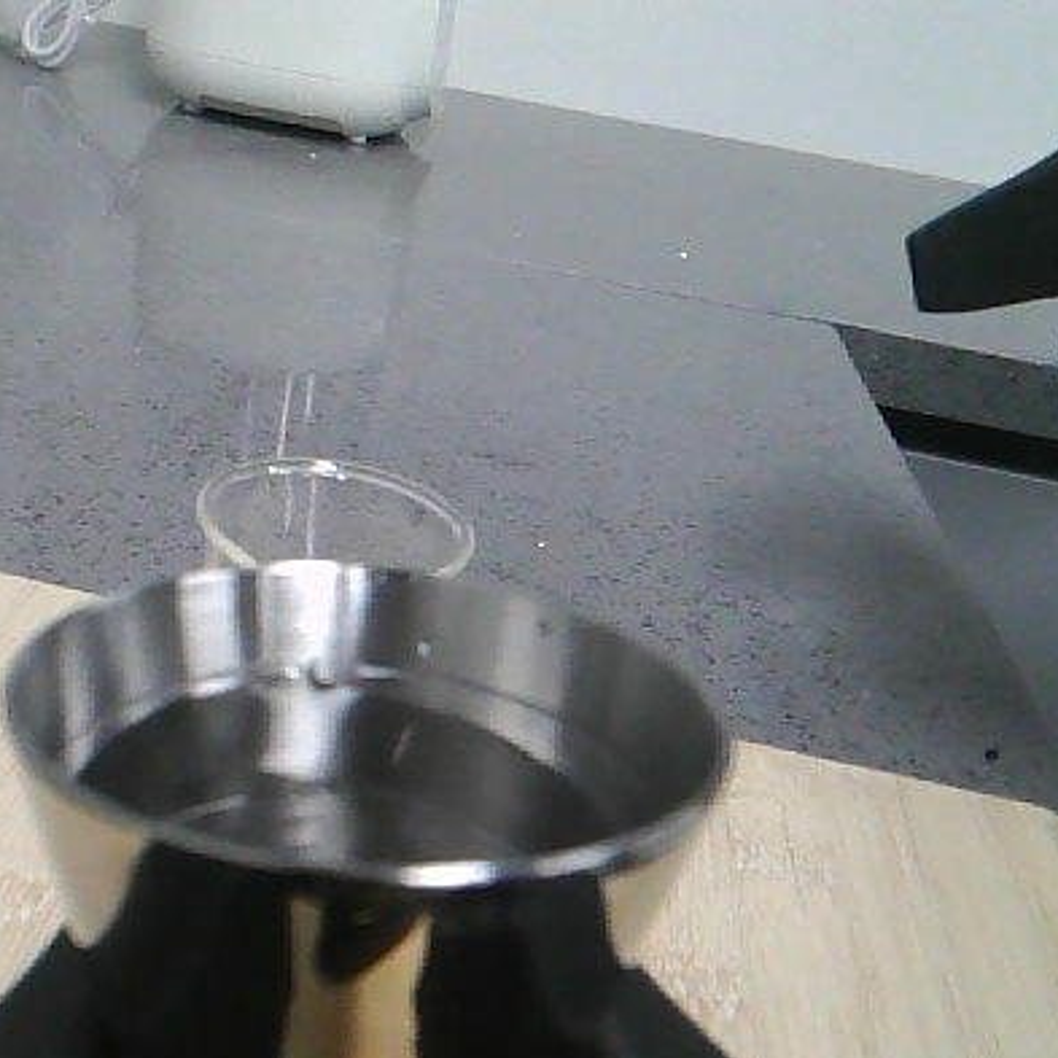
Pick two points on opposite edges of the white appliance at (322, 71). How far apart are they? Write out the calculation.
Physical size ~ 19.7 cm
Endpoints: (157, 71), (442, 71)
Apparent size = 442 - 157 = 285 px
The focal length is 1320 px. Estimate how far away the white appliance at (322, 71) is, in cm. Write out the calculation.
Depth = focal length * physical size / apparent size = 1320 * 19.7 / 285 = 91.2 cm
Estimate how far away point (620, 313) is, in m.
0.671
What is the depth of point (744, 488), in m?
0.490
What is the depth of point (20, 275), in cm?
57.2
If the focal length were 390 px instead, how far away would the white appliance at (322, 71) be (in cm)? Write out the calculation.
Depth = focal length * physical size / apparent size = 390 * 19.7 / 285 = 27.0 cm
